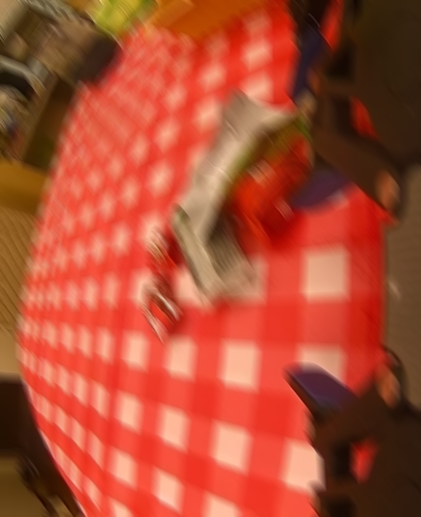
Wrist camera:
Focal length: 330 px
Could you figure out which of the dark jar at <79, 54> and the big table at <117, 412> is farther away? the dark jar
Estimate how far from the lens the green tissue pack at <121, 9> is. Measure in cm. around 58.0 centimetres
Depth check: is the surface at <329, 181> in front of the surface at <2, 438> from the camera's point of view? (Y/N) Y
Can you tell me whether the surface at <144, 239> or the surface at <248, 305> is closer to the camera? the surface at <248, 305>
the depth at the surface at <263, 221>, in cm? around 19.7 centimetres
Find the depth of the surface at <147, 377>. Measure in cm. around 26.0 centimetres
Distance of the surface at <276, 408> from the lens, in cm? around 17.6 centimetres
